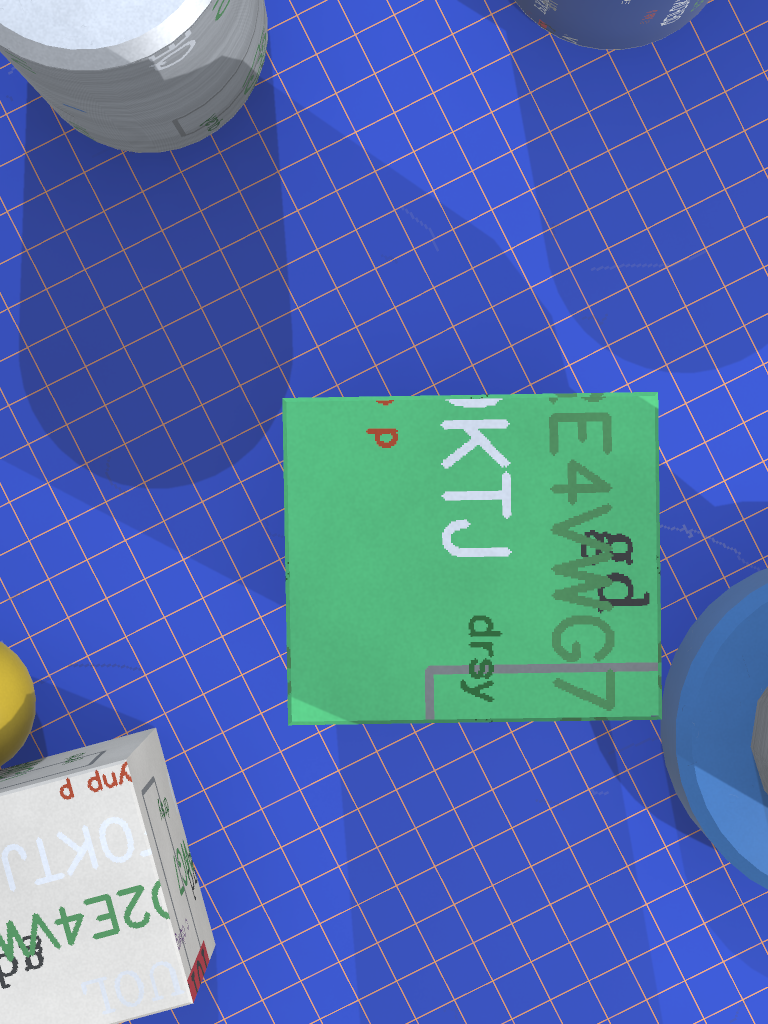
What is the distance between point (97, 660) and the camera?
19.97 inches

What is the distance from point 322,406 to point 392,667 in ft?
0.170

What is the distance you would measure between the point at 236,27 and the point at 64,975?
0.861 feet

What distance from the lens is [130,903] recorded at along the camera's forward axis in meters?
0.451

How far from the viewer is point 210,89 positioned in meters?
0.456

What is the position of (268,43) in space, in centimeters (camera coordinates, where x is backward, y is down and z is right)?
(-50.3, -14.4, -3.6)

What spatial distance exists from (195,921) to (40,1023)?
56 mm

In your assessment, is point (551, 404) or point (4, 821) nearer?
point (551, 404)

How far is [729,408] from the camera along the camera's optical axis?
0.504 meters

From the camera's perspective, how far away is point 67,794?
1.476 ft

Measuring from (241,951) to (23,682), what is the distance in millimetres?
110

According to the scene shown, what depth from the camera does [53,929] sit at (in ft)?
1.479

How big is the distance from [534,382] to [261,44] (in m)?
0.130

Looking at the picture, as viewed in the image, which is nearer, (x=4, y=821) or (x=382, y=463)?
(x=382, y=463)

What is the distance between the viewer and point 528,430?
1.023 feet

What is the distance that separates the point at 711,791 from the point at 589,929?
2.69 inches

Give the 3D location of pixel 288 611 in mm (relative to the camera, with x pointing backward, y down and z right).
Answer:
(-313, 19, -18)

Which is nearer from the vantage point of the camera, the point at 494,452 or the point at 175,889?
the point at 494,452

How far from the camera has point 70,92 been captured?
425 mm

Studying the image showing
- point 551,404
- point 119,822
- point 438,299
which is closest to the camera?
point 551,404

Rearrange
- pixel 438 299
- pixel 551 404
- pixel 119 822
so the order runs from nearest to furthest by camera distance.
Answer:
pixel 551 404
pixel 119 822
pixel 438 299

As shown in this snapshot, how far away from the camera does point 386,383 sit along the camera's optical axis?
1.656 feet

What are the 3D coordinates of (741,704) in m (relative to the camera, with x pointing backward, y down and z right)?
(-0.471, 0.056, 0.103)
